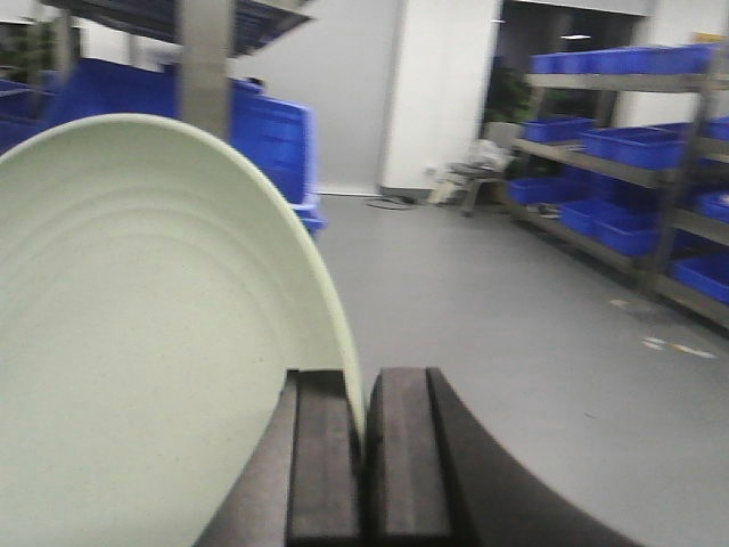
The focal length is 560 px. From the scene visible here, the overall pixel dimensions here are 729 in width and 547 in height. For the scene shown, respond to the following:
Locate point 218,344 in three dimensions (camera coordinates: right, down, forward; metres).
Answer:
(-0.041, 0.026, 0.161)

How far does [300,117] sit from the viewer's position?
3.512 feet

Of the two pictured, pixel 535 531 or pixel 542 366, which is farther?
pixel 542 366

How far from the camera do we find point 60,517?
6.55 inches

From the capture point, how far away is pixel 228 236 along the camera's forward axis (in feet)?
0.522

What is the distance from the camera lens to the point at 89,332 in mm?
174

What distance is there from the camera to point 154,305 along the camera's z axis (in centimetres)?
16.9

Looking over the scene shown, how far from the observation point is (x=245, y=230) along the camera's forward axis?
0.154m

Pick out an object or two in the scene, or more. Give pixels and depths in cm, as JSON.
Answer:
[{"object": "green plate", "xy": [149, 343], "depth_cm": 16.9}]

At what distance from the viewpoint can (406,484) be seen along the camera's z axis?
0.265 ft

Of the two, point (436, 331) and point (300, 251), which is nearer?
point (300, 251)

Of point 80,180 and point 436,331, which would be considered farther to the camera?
point 436,331

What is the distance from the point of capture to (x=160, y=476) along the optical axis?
0.161 metres

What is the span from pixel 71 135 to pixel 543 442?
6.349 ft

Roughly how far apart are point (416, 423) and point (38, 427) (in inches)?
5.40

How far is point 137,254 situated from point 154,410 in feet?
0.153

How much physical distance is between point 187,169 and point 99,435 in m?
0.084

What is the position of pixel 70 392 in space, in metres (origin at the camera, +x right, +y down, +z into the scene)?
(-0.090, 0.042, 0.174)
